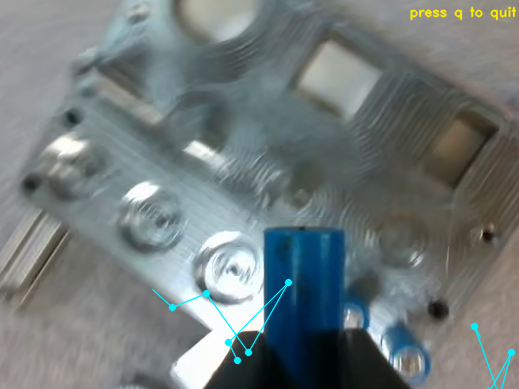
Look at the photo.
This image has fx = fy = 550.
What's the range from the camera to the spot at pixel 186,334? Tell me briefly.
Looks like 359 mm.
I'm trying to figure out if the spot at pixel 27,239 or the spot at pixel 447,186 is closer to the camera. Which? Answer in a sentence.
The spot at pixel 447,186 sits closer.
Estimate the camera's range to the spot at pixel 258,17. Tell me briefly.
Roughly 306 mm.
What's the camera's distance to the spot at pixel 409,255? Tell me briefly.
286 mm, roughly.
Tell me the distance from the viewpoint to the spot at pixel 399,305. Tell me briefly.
About 284 mm.
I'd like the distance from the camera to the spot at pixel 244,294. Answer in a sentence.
It's roughly 299 mm from the lens.
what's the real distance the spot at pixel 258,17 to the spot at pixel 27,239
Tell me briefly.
About 199 mm.
